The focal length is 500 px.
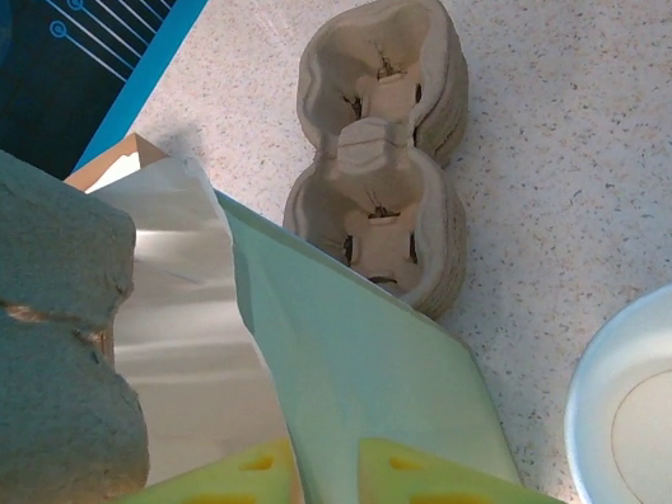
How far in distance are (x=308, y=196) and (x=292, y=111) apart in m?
0.190

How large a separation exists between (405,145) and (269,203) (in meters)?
0.185

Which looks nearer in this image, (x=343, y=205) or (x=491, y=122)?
(x=343, y=205)

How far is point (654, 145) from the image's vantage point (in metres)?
0.322

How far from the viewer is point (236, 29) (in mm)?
561

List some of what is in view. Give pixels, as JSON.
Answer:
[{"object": "pale green bag wall", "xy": [358, 348]}]

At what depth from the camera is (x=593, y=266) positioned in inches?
12.34

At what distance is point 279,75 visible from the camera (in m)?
0.503

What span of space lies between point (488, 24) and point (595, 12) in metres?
0.077

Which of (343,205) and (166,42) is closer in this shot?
(343,205)

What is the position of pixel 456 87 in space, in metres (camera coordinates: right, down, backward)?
(0.074, -0.101, -0.314)

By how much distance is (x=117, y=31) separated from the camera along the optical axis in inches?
24.19

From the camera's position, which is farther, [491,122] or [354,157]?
[491,122]

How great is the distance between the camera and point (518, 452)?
0.970 feet

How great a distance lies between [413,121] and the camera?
294 millimetres

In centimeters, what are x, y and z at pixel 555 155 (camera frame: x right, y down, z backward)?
(15.1, -6.6, -34.9)

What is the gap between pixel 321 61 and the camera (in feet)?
1.147

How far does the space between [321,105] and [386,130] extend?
2.49 inches
